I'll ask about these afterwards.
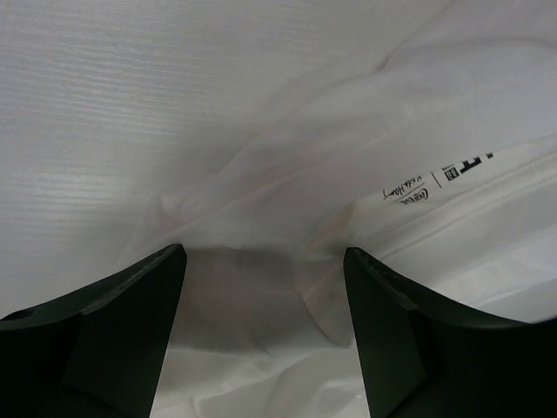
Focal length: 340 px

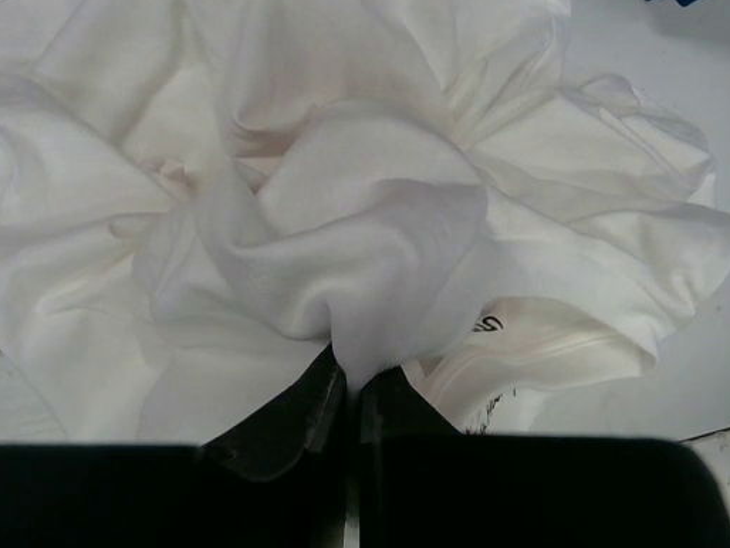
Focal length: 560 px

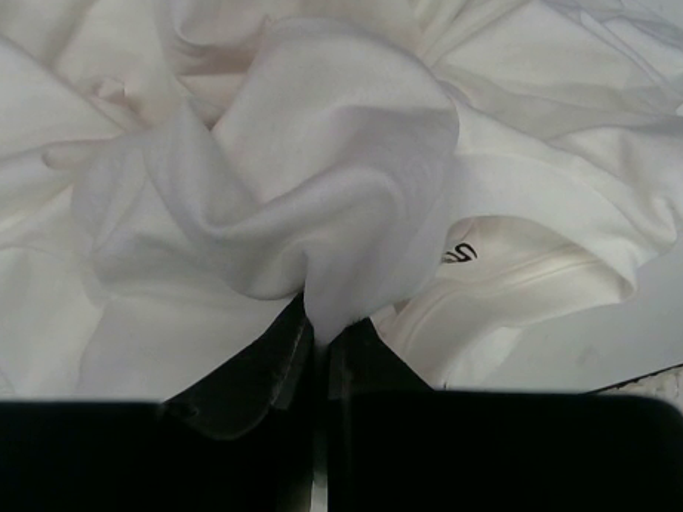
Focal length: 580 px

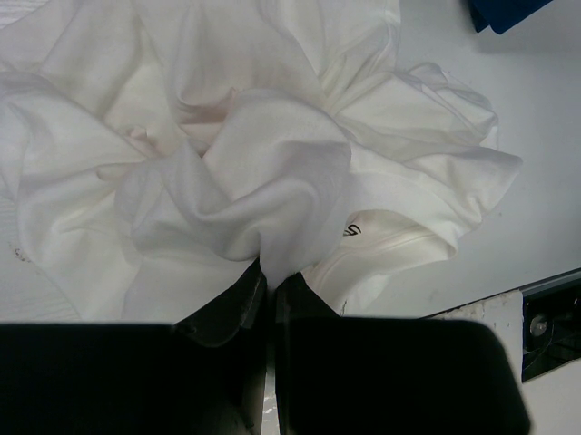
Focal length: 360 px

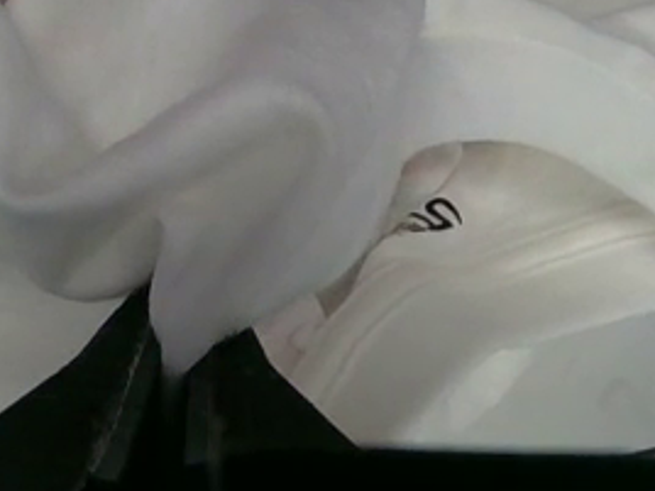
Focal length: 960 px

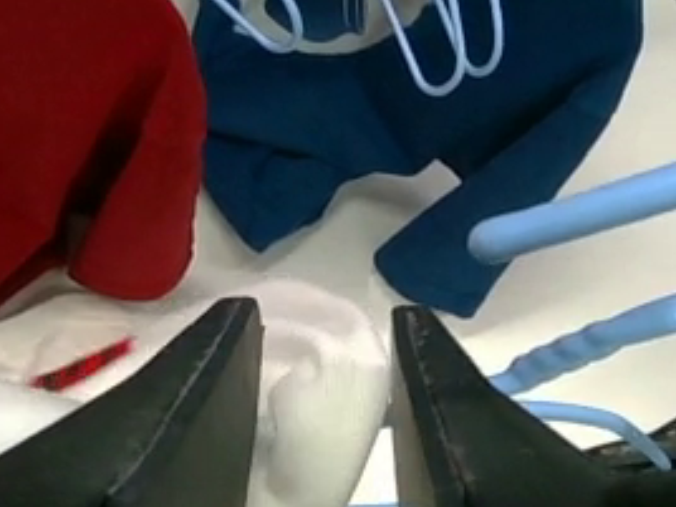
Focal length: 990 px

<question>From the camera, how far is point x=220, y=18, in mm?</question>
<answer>650</answer>
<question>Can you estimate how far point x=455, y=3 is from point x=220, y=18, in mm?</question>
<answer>165</answer>
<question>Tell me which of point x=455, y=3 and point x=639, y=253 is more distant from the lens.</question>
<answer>point x=639, y=253</answer>
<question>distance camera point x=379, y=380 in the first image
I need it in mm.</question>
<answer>101</answer>
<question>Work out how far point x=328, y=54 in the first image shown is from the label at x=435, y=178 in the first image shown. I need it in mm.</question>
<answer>76</answer>
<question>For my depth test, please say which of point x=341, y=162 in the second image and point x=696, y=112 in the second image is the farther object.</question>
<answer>point x=696, y=112 in the second image</answer>
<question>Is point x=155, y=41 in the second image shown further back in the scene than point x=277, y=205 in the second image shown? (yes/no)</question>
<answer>yes</answer>
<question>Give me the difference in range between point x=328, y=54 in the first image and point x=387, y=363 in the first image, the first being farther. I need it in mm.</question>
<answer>60</answer>
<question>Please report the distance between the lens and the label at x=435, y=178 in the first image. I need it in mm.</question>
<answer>159</answer>
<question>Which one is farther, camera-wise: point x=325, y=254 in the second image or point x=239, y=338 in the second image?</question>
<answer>point x=239, y=338 in the second image</answer>
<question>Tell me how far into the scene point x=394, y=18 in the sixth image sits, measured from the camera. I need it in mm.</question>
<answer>644</answer>
